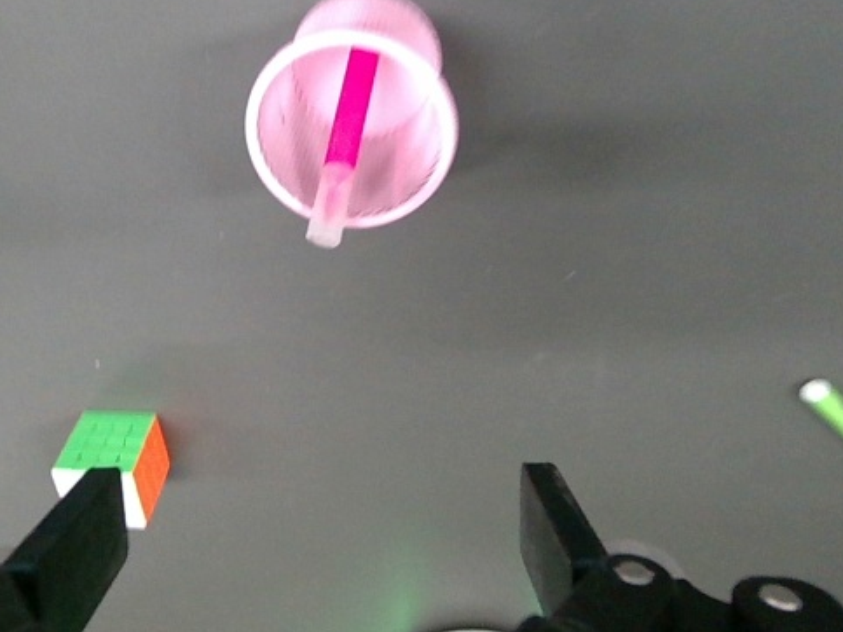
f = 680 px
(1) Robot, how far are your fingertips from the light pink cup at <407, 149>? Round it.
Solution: The gap is 22 centimetres.
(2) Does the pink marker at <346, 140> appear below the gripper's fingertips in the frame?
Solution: No.
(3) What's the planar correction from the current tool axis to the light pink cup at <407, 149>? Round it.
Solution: Go 3 centimetres to the right and 10 centimetres up.
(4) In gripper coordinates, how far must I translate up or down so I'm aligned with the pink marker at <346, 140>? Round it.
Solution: The TCP, moving up or down in gripper coordinates to center on the pink marker at <346, 140>, needs to go 10 centimetres up.
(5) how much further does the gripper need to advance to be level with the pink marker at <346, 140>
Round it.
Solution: Roughly 15 centimetres.
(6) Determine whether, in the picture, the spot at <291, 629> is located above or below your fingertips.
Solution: The spot at <291, 629> appears below the fingertips in the picture.
